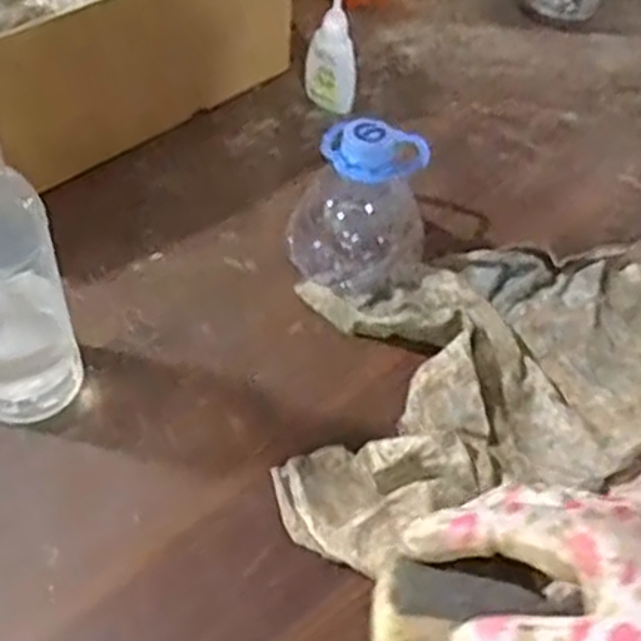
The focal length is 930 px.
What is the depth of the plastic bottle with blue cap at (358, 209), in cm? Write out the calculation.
Opposite edges: (362, 116), (362, 302)
True size ≈ 11.6 cm
Size in the image = 302 − 116 = 186 px
Distance from the camera = focal length × true size / size in the image = 930 × 11.6 / 186 = 58.0 cm
